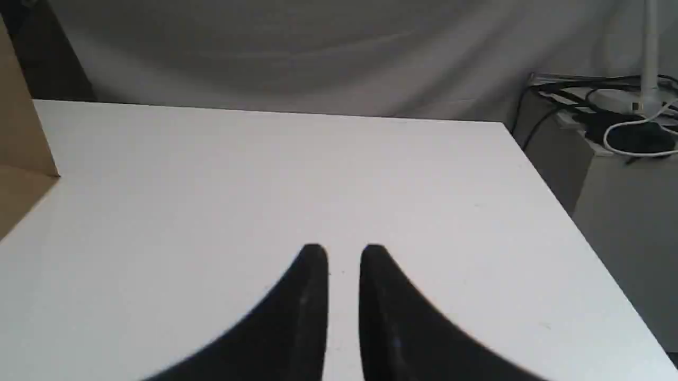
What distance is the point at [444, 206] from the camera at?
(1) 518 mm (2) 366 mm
1
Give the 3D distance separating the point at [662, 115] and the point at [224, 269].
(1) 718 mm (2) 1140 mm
2
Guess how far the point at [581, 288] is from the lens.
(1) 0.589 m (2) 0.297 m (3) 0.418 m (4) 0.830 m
3
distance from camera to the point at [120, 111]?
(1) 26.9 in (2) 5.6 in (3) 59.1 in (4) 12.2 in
1
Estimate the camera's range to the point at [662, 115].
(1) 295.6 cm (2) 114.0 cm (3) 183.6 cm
2
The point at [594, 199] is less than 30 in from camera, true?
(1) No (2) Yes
1
